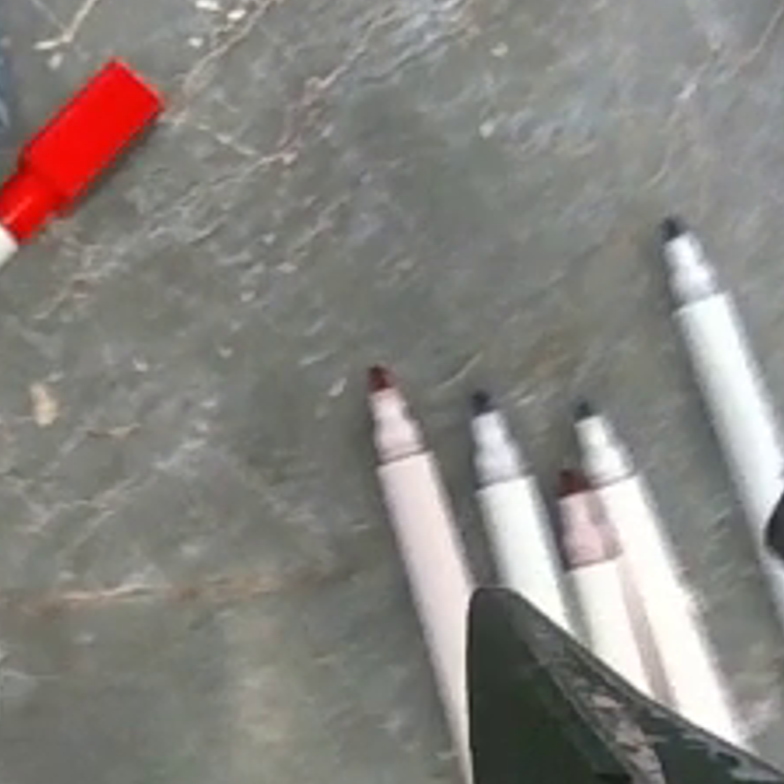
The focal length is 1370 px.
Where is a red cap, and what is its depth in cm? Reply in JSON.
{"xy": [113, 106], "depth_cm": 22.3}
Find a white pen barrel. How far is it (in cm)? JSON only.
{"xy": [519, 533], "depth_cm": 23.1}
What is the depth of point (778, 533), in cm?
13.0
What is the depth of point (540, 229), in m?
0.248
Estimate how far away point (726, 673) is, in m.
0.241
